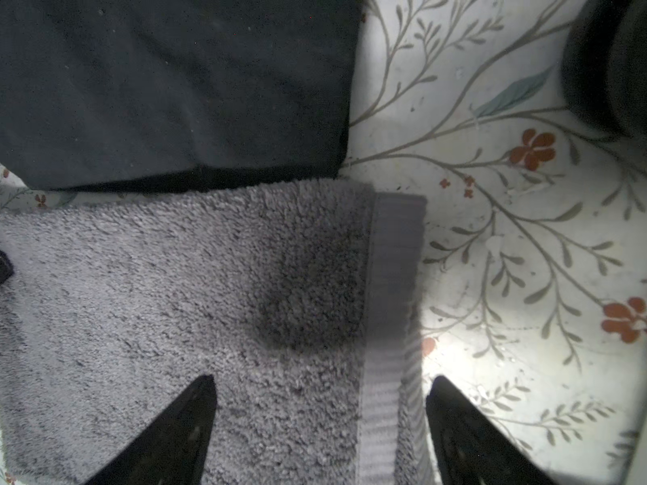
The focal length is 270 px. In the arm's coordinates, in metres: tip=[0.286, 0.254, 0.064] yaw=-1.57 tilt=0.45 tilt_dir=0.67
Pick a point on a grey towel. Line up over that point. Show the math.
Grey towel: pixel (256, 287)
Spot straight below the gripper: (329, 368)
Error right in the picture ≈ -0.029 m
Error up in the picture ≈ 0.030 m
Picture right, in the arm's axes = (cos(yaw), sin(yaw)) = (cos(-1.57), sin(-1.57)) = (0.001, -1.000)
Picture up, in the arm's axes = (-sin(yaw), cos(yaw)) = (1.000, 0.001)
Move = error right × picture right + error up × picture up = -0.029 × (0.001, -1.000) + 0.030 × (1.000, 0.001) = (0.030, 0.029) m
New position = tip + move = (0.286, 0.254) + (0.030, 0.029) = (0.316, 0.283) m
Distance to move = √(0.030² + 0.029²) = 0.042 m
Lined up before moving (within 0.02 m)? 0.042 ≥ 0.02, so no
